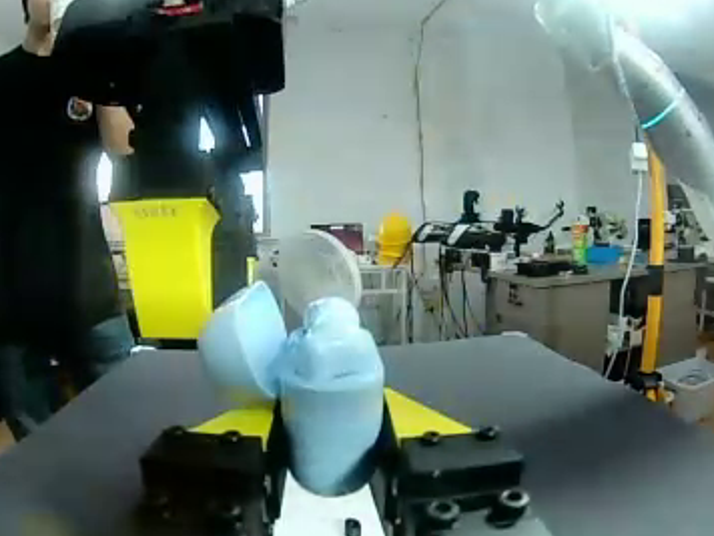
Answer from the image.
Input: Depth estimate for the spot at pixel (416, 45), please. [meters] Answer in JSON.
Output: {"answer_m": 2.696}
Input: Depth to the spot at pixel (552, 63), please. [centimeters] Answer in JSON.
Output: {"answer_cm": 270.7}
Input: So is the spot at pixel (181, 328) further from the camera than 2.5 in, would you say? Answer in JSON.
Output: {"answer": true}
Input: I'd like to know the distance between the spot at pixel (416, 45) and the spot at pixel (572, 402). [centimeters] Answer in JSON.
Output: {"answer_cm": 286.8}
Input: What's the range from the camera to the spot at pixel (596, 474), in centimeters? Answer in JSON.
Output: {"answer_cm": 27.3}
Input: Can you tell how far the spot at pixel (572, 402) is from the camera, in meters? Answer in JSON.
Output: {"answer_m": 0.419}
